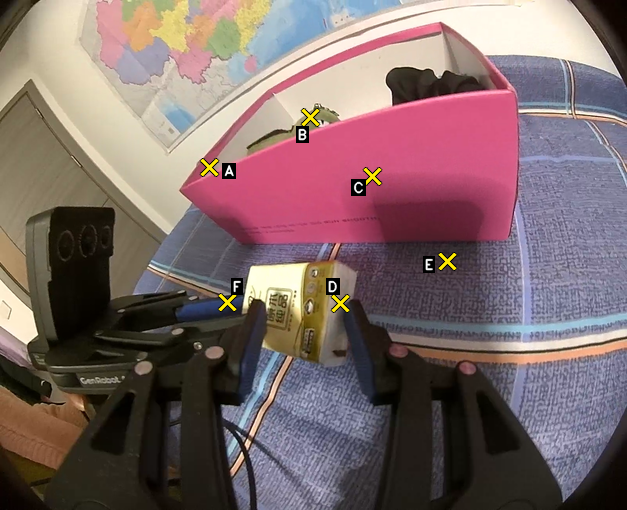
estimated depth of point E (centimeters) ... 12.7
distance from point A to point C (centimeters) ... 23.3
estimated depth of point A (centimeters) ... 26.2
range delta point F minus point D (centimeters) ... 3.0
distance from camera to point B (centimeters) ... 24.5
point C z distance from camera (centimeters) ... 10.3
